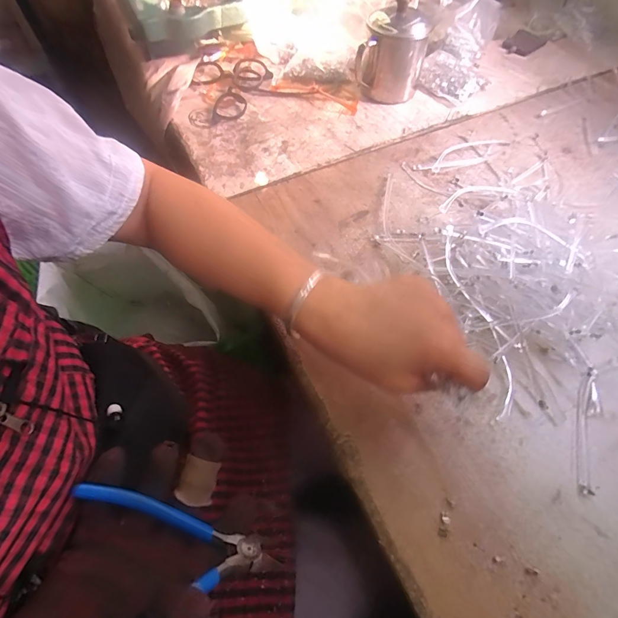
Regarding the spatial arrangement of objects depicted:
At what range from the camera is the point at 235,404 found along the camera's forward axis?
468 mm

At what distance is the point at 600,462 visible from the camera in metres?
0.320

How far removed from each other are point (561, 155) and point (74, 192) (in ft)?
2.122

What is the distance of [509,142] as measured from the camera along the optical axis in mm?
565

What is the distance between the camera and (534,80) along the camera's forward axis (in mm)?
659

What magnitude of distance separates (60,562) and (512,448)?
361 mm

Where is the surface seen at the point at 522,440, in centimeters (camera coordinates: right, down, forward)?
(19.5, 12.0, 32.8)

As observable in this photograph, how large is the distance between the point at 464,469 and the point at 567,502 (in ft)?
0.281

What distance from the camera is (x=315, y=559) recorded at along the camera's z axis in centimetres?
39.9

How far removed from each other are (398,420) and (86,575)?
0.848 ft

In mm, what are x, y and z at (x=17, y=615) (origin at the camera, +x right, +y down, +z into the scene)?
(-171, 180, 211)

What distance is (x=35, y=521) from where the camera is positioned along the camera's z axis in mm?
227

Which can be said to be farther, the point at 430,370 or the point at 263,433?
the point at 263,433

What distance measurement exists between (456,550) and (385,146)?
20.19 inches

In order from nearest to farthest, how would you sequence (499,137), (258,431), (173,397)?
(173,397) → (258,431) → (499,137)

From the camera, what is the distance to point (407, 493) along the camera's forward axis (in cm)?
30.1

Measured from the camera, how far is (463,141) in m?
0.559

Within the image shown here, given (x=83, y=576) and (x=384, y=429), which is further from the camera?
(x=384, y=429)

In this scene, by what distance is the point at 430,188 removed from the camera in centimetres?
50.6

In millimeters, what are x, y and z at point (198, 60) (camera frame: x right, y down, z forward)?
(-192, -434, 624)

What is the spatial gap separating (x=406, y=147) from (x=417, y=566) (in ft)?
1.737

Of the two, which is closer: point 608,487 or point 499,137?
point 608,487

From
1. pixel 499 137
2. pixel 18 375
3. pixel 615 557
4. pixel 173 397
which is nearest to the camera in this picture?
pixel 18 375
